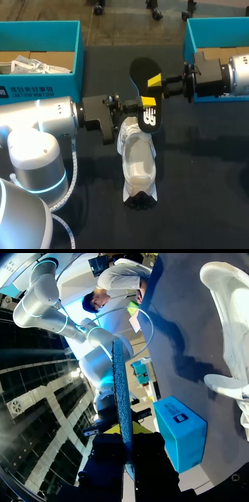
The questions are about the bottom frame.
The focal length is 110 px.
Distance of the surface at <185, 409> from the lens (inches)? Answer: 17.9
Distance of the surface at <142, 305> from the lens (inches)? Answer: 23.8
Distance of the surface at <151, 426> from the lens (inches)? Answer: 91.0
